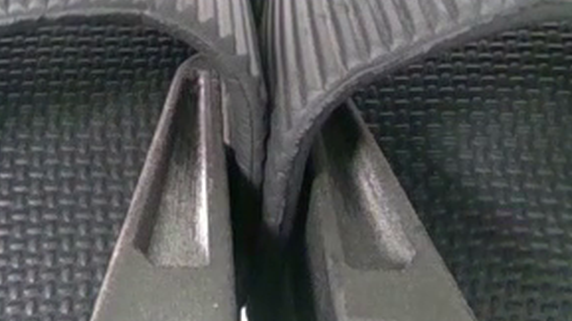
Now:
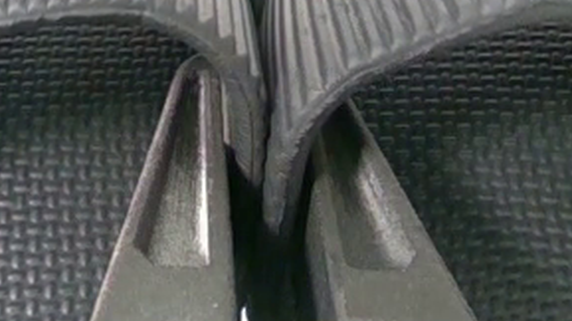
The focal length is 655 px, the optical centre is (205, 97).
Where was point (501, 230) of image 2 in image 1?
moved
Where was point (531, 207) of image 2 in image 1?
moved
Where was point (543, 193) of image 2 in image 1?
moved
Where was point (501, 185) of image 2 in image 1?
moved
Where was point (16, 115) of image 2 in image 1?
moved
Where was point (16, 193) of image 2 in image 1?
moved
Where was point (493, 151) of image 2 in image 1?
moved
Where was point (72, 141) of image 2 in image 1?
moved
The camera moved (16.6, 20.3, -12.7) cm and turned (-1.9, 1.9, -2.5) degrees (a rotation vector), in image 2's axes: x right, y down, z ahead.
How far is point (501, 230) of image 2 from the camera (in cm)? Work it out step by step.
Same point in image 1: it moved, so can't triangulate
Depth by eye: about 10.4 cm
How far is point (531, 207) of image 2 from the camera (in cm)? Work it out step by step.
Same point in image 1: it moved, so can't triangulate
Depth by eye: about 10.5 cm
